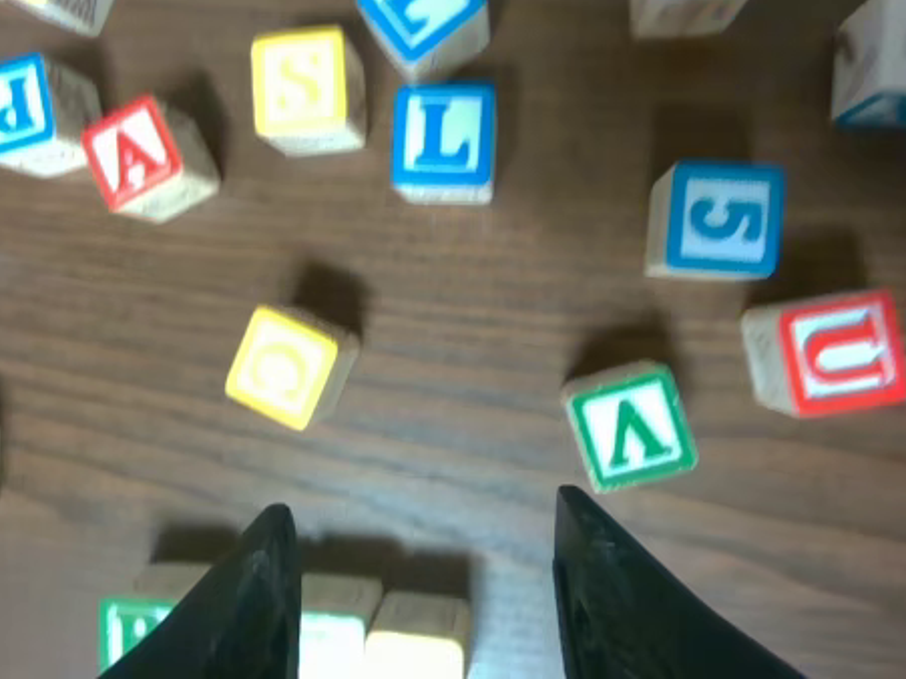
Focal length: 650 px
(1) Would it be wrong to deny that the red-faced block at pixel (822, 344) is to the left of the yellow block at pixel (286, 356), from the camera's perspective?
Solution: no
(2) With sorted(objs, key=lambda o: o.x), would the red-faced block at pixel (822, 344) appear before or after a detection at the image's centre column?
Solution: after
